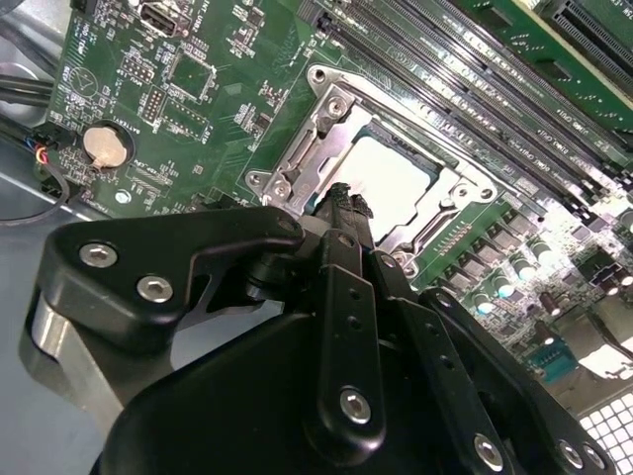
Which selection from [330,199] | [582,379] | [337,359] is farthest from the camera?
[582,379]

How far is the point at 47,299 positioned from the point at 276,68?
127 millimetres

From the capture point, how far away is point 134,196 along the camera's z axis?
19.8 cm

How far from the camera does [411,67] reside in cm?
15.5

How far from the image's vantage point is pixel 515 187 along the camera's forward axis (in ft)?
0.59

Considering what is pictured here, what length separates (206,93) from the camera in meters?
0.17

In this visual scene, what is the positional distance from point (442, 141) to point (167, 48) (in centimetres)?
12.2

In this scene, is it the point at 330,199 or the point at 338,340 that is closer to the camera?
the point at 338,340

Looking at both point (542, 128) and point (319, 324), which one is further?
point (542, 128)

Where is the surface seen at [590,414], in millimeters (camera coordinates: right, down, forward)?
(146, 95, 206)

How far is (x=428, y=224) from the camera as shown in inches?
7.44

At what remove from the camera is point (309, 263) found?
111 millimetres

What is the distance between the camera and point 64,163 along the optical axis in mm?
191

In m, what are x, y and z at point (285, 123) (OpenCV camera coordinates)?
(-0.013, -0.050, 0.173)

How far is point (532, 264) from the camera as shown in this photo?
0.20 m

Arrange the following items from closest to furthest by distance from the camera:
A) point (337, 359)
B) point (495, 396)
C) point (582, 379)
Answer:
point (337, 359), point (495, 396), point (582, 379)

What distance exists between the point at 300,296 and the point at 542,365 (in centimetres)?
20.0

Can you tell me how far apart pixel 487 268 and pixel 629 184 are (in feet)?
0.23

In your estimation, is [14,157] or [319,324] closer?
[319,324]

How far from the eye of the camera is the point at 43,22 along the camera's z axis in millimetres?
171

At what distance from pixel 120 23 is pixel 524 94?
0.17 m

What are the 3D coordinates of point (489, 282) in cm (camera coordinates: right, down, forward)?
(9.4, 2.5, 21.1)

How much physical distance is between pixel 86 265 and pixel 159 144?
0.422 feet
